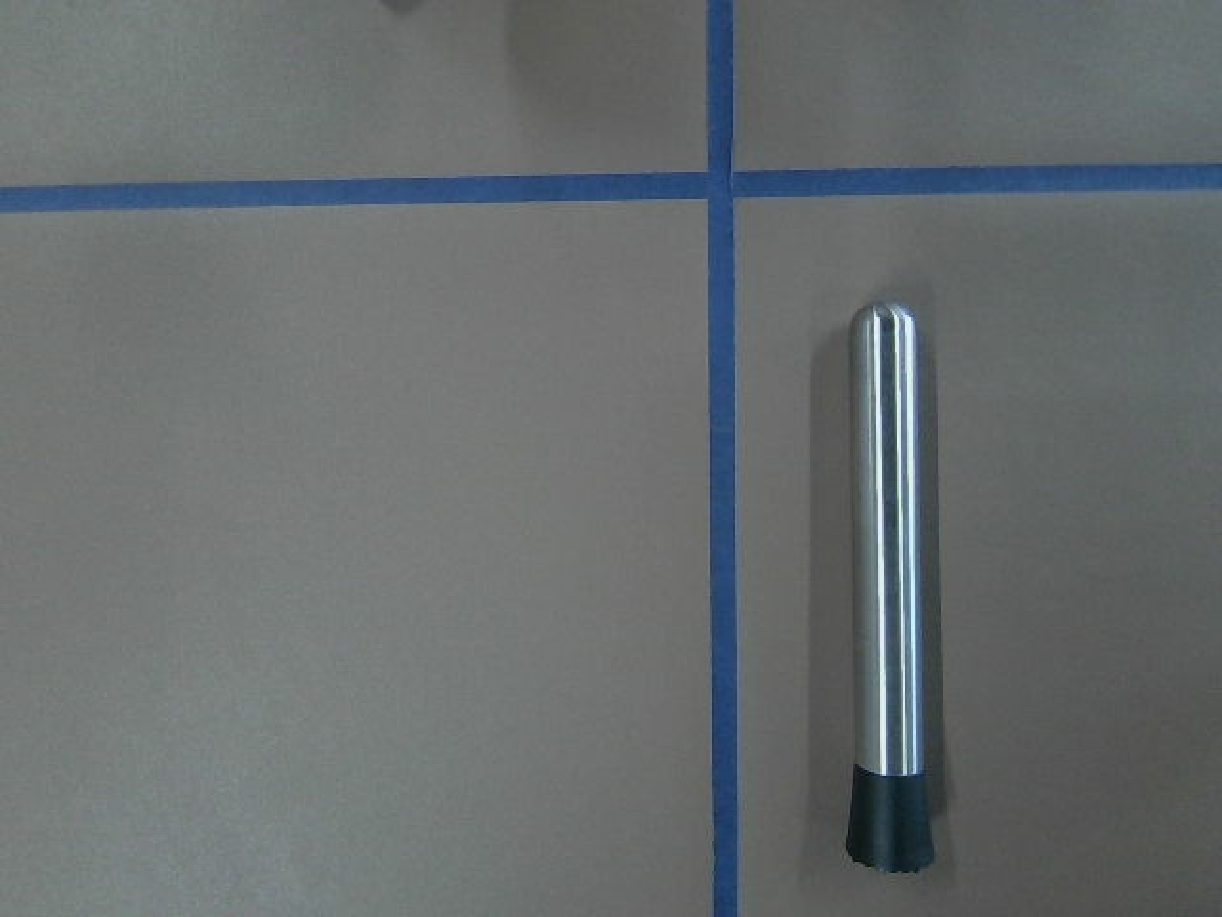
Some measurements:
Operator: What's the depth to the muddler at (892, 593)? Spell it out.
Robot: thirty-three centimetres
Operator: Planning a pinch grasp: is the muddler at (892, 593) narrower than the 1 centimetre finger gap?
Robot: no
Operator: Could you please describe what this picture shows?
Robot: A silver muddler with a black end lies on a plain grey-brown surface marked with crossing strips of blue tape.
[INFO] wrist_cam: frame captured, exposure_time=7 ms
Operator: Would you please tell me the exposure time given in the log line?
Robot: The exposure time is 7 ms.
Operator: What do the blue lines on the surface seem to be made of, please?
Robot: Adhesive tape
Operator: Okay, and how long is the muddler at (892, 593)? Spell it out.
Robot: twenty-one centimetres
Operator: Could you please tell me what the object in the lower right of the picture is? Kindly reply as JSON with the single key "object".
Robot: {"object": "muddler"}
